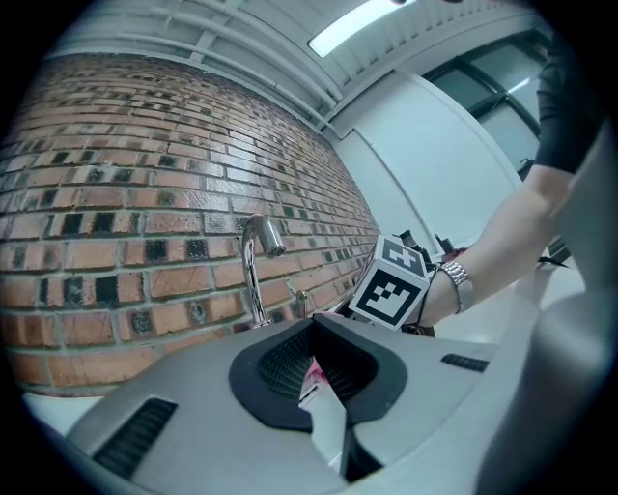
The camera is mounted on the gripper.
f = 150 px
deeper of the surface at (x=413, y=148) and the surface at (x=365, y=153): the surface at (x=365, y=153)
the surface at (x=413, y=148) distance from the surface at (x=421, y=286): 160.3 cm
the surface at (x=272, y=243) distance to camera: 14.4 cm
the surface at (x=349, y=151) → the surface at (x=272, y=243) length: 176.9 cm
